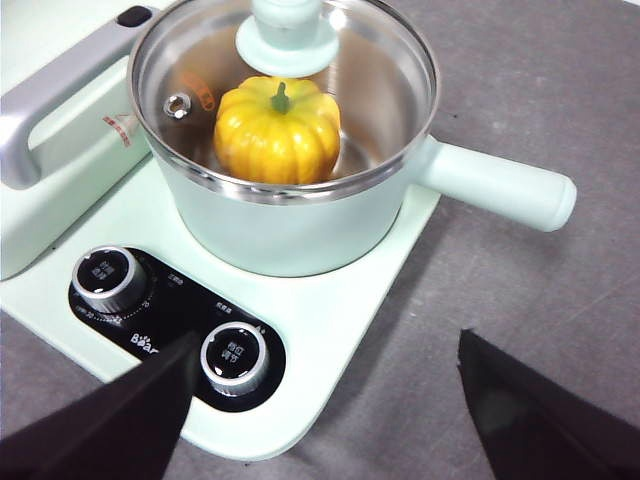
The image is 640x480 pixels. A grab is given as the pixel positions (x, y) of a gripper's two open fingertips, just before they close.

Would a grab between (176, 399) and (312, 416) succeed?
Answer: No

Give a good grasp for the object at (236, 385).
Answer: [[181, 344], [294, 379]]

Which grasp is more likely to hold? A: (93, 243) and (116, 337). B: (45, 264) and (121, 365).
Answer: A

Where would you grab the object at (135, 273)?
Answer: [[65, 245], [172, 323]]

